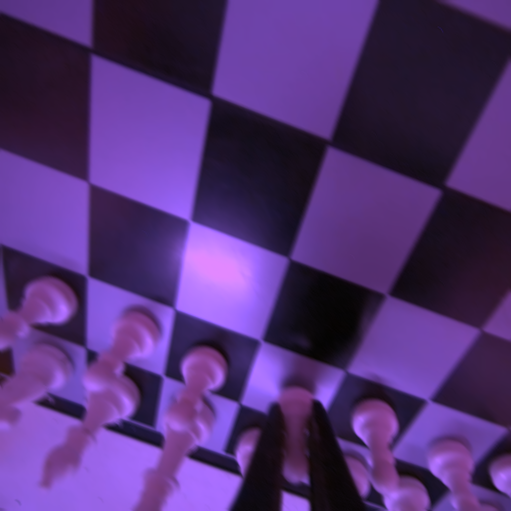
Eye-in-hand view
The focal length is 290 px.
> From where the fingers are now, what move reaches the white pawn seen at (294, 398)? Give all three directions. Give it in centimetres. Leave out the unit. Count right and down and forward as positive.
[+0.2, -0.4, +0.3]
